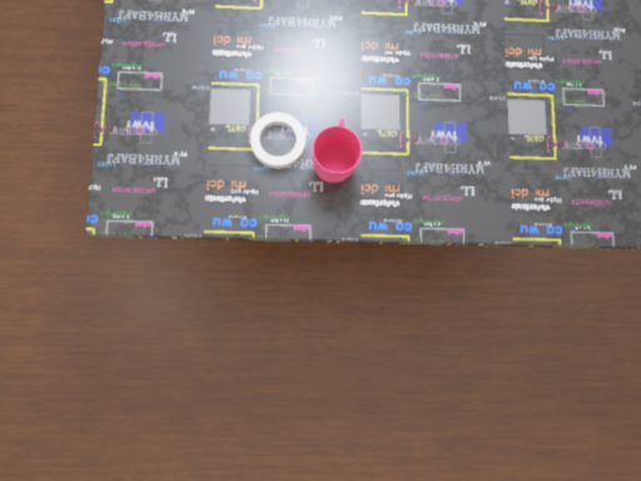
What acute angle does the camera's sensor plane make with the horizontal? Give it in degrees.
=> ~10 degrees
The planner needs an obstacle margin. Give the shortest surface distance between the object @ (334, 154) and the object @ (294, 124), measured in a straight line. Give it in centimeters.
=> ~2.3 centimetres
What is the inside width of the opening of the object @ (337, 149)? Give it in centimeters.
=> ~9.0 centimetres
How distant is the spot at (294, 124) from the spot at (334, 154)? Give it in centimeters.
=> ~10.1 centimetres
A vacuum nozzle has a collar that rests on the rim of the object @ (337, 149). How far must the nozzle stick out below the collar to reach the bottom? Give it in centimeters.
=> ~8.9 centimetres
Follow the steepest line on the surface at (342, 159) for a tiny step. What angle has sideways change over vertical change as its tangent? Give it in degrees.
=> ~89 degrees
